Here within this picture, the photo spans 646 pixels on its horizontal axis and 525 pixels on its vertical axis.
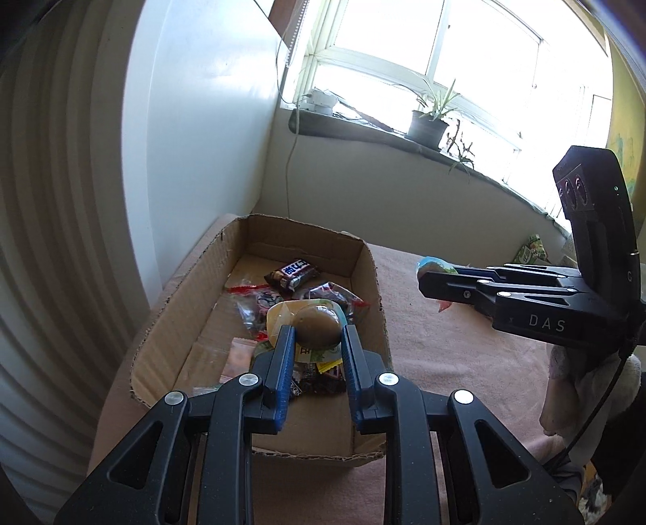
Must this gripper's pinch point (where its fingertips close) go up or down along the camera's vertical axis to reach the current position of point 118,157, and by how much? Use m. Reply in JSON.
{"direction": "up", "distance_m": 0.115}

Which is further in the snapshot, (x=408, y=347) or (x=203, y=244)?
(x=203, y=244)

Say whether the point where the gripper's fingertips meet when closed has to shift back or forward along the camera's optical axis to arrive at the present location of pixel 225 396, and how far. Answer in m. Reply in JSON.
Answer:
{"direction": "back", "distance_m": 0.063}

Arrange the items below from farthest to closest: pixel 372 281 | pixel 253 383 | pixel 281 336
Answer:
1. pixel 372 281
2. pixel 281 336
3. pixel 253 383

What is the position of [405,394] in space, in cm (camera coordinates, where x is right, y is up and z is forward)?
(2.7, -4.0, 6.8)

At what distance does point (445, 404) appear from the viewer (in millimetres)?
65

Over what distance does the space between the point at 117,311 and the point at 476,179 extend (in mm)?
1044

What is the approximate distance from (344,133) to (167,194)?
24.37 inches

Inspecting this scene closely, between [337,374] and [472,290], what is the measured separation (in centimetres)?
12.8

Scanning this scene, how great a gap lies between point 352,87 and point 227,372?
59.59 inches

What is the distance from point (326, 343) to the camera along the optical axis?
4.54 inches

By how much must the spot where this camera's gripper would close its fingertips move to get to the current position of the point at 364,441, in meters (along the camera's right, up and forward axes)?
(0.035, -0.094, 0.019)

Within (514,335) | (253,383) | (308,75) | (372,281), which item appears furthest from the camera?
(308,75)

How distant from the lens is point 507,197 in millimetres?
767

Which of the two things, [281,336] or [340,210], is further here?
[340,210]

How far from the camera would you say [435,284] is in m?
0.153

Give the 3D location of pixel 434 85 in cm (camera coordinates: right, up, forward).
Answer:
(72.5, 114.0, 111.5)

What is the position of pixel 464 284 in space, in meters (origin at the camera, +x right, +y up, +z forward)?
(0.093, -0.011, 0.138)

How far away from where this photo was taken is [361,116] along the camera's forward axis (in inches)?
39.87

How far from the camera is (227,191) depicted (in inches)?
17.57

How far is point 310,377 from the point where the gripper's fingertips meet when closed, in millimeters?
83

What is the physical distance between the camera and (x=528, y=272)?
13.6 centimetres

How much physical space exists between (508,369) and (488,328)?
0.083 meters

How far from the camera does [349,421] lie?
0.582ft

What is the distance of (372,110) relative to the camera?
3.986 feet

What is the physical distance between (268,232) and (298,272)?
76 millimetres

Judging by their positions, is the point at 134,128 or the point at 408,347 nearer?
the point at 134,128
